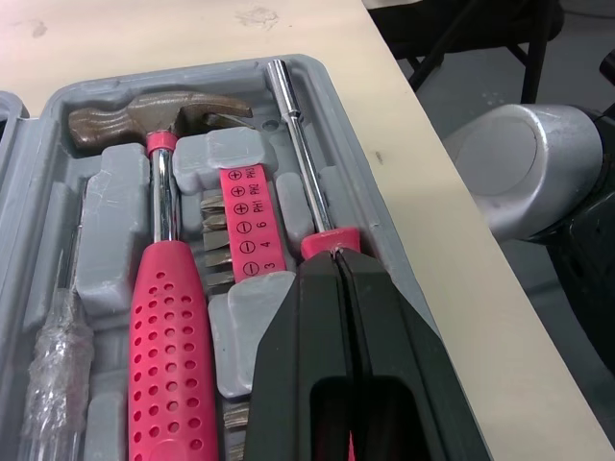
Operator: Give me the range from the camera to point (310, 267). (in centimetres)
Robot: Approx. 8.8 centimetres.
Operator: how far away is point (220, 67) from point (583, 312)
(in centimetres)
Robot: Approx. 24.5 centimetres.
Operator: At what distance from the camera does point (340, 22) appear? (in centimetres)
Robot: Approx. 23.3 centimetres.
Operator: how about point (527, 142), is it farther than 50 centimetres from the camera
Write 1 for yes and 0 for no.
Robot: 0
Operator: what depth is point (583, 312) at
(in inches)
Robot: Approx. 8.7 inches.
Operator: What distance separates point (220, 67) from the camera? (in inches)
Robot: Approx. 6.7 inches.
